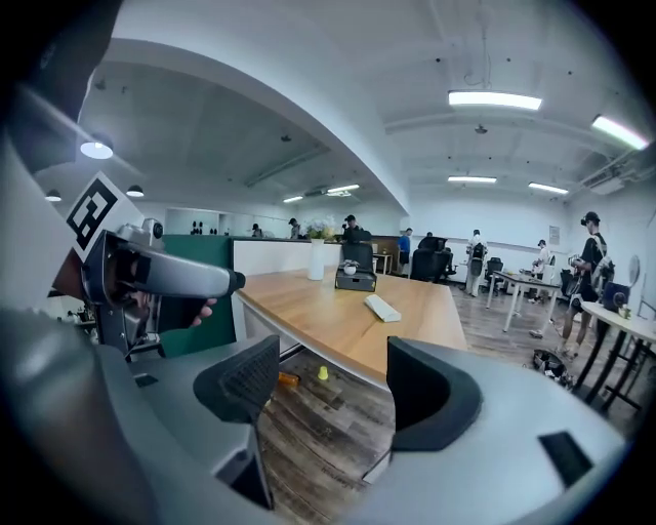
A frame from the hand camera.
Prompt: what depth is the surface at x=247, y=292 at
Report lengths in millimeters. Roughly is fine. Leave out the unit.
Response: 582

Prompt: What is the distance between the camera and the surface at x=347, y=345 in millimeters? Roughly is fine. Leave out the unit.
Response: 328

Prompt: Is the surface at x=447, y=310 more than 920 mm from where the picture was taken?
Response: no

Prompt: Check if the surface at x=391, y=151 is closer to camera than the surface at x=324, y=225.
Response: no

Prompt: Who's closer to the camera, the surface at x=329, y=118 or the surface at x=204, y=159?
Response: surface at x=329, y=118

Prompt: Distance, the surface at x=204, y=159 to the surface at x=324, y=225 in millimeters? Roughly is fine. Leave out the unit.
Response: 5418

